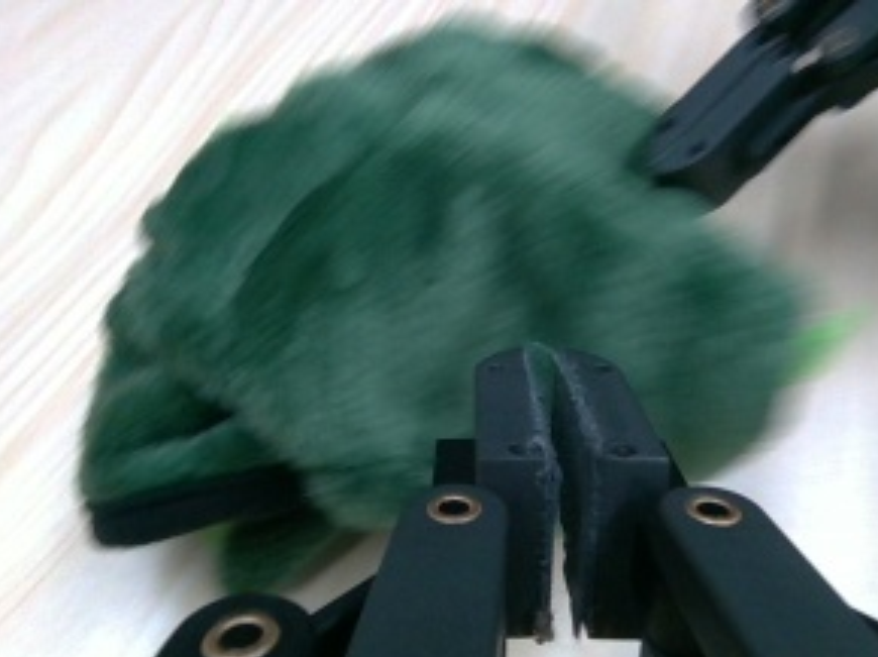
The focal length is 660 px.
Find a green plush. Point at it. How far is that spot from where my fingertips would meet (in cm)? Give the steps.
Where the fingertips would meet: at (540, 407), depth: about 11.4 cm
Green plush: at (416, 225), depth: about 13.8 cm
Ahead = object depth - fingertip depth = 13.8 - 11.4 = 2.4 cm
Right of the fingertips: about -2.4 cm
Down from the fingertips: about -3.6 cm
Distance = sqrt(ahead^2 + right^2 + down^2) = sqrt(2.4^2 + (-2.4)^2 + (-3.6)^2) = 4.9 cm
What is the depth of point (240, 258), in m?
0.135
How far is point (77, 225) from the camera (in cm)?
21.3
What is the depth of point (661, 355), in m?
0.121
